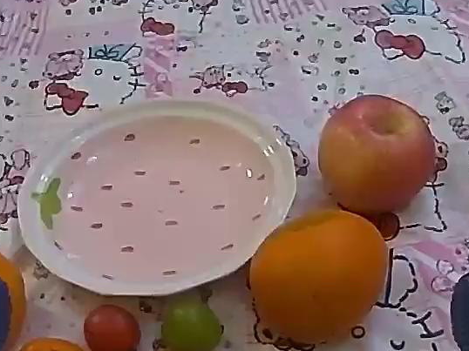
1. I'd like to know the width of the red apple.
approximately 3.2 inches
